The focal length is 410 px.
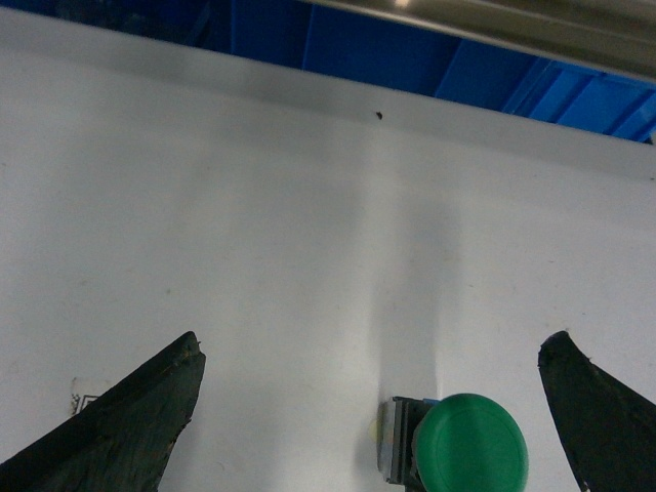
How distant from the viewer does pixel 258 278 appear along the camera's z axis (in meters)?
0.224

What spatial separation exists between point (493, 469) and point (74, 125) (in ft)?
0.902

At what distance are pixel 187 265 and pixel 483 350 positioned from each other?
167 millimetres

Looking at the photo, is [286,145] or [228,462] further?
[286,145]

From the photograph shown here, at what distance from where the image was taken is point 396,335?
22.2 cm

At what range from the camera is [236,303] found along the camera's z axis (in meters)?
0.217

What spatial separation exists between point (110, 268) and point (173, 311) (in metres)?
0.041

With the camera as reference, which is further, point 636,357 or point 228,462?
point 636,357

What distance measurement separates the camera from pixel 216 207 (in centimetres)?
23.6

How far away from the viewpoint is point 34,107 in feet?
0.805

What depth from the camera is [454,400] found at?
0.137 meters

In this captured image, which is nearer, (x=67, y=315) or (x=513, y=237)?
(x=67, y=315)

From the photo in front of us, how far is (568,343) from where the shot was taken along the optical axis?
94mm

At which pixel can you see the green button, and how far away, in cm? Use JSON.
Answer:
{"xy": [470, 447], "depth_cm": 13.0}

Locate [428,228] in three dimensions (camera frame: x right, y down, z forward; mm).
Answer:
(58, -16, 249)

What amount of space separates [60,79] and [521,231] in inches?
11.86

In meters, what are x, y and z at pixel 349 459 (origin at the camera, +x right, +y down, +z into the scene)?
(0.008, 0.098, 0.196)

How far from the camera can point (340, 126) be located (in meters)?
0.268
